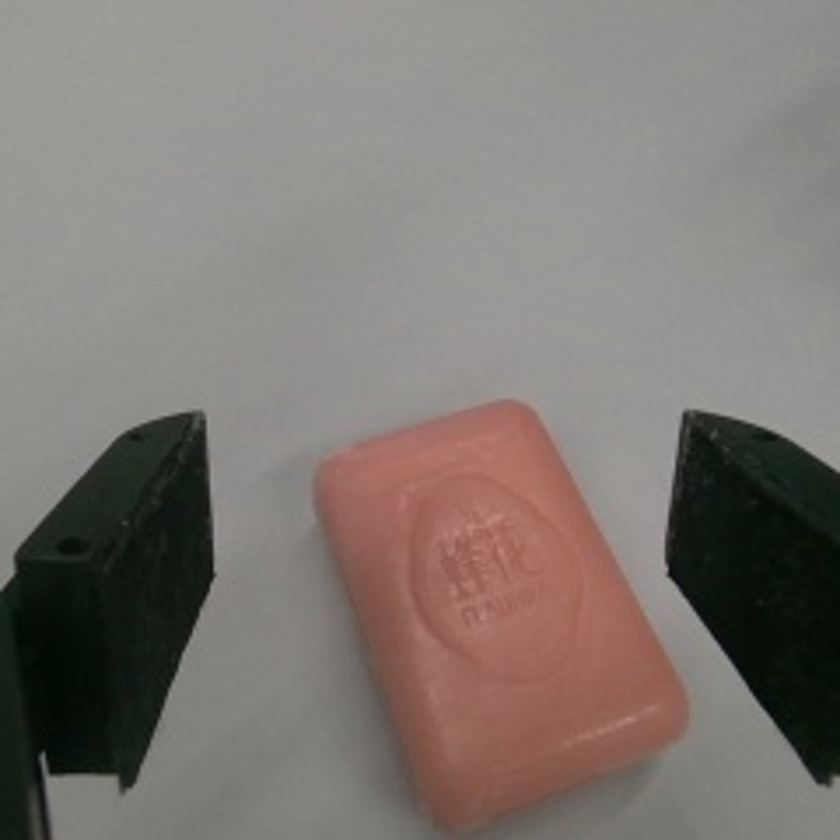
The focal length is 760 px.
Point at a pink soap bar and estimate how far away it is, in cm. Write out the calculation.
Location: (526, 677)
Endpoints: (423, 425), (568, 785)
Span in the image = sqrt((568 - 423)^2 + (785 - 425)^2) = 388 px
Real span ≈ 7.4 cm
Depth = focal length * real span / span in the image = 760 * 7.4 / 388 = 14.5 cm
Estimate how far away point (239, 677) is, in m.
0.165
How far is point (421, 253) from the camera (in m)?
0.225
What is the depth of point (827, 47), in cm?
27.5
